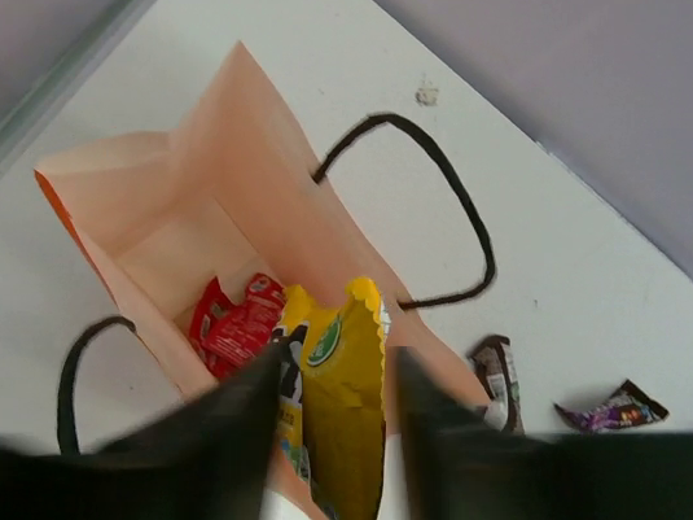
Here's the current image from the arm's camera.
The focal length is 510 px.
Please say distance from gripper finger tip until the paper bag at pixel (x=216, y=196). Measure in centimetres. Digits only.
Answer: 36
